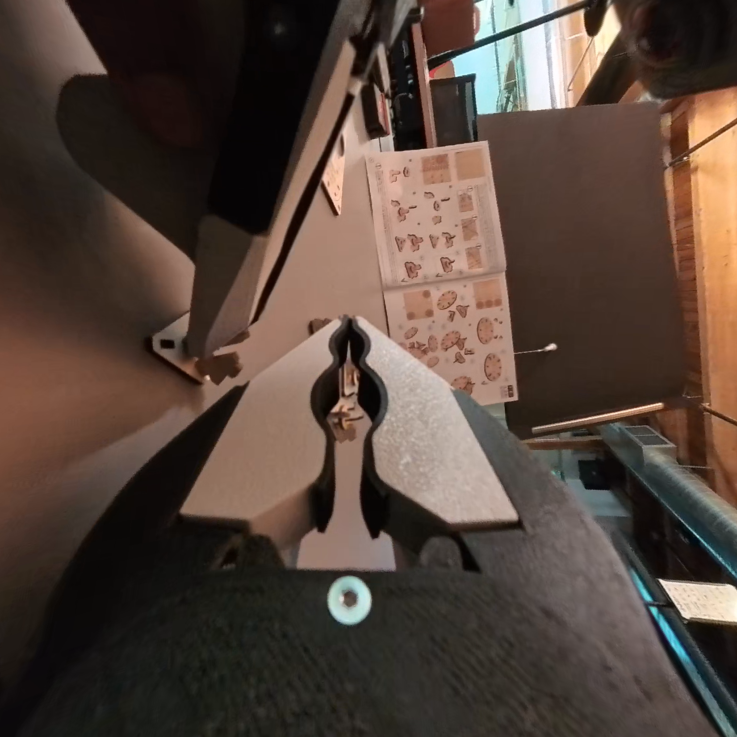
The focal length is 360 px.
Prompt: What distance is the open instruction sheet at [442, 270] from the camera at, in cm? No need to be exact.
Response: That's 48 centimeters.

Prompt: closest to cam between the spot at pixel [457, 733] and the dark board at [581, 247]?
Response: Pretty sure it's the spot at pixel [457, 733].

Prompt: what is distance of the spot at pixel [732, 495] to the camera
(in cm) No need to be exact.
Response: It's roughly 390 centimeters from the lens.

